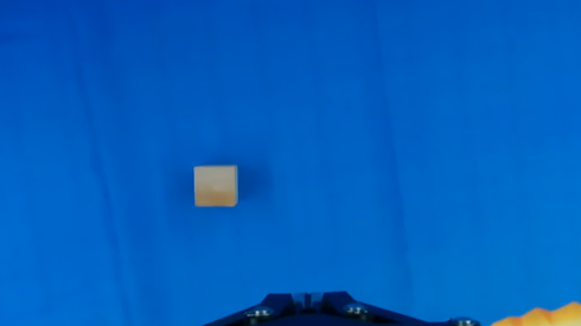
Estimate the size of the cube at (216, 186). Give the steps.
Real size ~ 3.3 cm
Edges: (195, 186), (237, 186)
Apparent size = 237 - 195 = 42 px
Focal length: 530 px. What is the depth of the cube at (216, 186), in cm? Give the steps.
Depth = focal length * real size / apparent size = 530 * 3.3 / 42 = 41.6 cm
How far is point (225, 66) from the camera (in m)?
0.434
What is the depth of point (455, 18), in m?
0.440
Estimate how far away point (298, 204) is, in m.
0.444
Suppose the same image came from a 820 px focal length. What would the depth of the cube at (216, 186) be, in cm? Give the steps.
Depth = focal length * real size / apparent size = 820 * 3.3 / 42 = 64.4 cm
